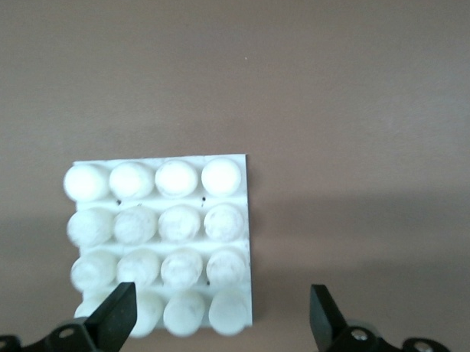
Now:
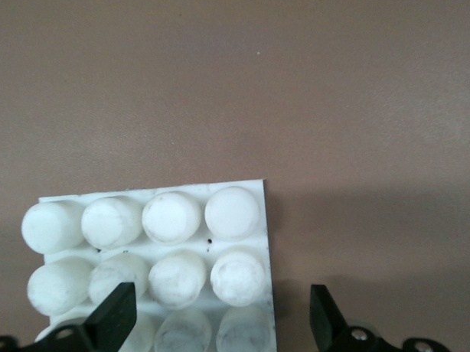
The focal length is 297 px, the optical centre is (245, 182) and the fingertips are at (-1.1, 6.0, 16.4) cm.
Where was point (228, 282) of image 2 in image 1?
[217, 225]
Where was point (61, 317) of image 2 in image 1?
[92, 251]
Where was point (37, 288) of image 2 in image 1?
[76, 226]
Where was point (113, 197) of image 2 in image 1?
[133, 162]
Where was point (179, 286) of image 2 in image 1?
[181, 228]
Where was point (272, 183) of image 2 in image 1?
[253, 157]
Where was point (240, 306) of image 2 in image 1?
[224, 243]
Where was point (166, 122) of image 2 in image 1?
[173, 107]
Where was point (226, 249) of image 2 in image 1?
[216, 204]
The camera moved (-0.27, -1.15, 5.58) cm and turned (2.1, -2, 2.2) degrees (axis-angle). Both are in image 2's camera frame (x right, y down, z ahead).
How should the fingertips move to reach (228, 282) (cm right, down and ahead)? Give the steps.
Match in image 1: (217, 225)
Lens distortion: small
With the camera's turn undone = (217, 225) rotated by (-2.1, 2, -2.2) degrees = (229, 237)
Shift in y = 237 − 282 = -45 px
Pixels from centre = 237 − 182 = 55 px
Depth = (focal length × move down − pixels from centre × move ahead) / shift = (297 × (-1.15) − 55 × 5.58) / (-45) = (-341.55 − 306.9) / (-45) = -648.45 / (-45) = 14.4 cm
Right of the camera = (x − centre x) × depth / focal length = (228 − 245) × 14.4 / 297 = -0.8 cm
Down from the camera = (y − centre y) × depth / focal length = (282 − 182) × 14.4 / 297 = 4.8 cm
Offset = (right, down, depth) − fingertips = (-0.8, 4.8, 14.4) − (-1.1, 6.0, 16.4) = (0.3, -1.2, -2.0) cm
If I closed now, would that point be between the fingertips? maybe
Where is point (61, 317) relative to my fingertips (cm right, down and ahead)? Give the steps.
Match in image 1: (92, 251)
Lens distortion: small
With the camera's turn undone = (92, 251) rotated by (-2.1, 2, -2.2) degrees = (106, 267)
Shift in y = 267 − 317 = -50 px
Pixels from centre = 267 − 182 = 85 px
Depth = (focal length × move down − pixels from centre × move ahead) / shift = (297 × (-1.15) − 85 × 5.58) / (-50) = (-341.55 − 474.3) / (-50) = -815.85 / (-50) = 16.3 cm
Right of the camera = (x − centre x) × depth / focal length = (61 − 245) × 16.3 / 297 = -10.1 cm
Down from the camera = (y − centre y) × depth / focal length = (317 − 182) × 16.3 / 297 = 7.4 cm
Offset = (right, down, depth) − fingertips = (-10.1, 7.4, 16.3) − (-1.1, 6.0, 16.4) = (-9.0, 1.4, -0.1) cm
If I closed now, would that point be between the fingertips? no
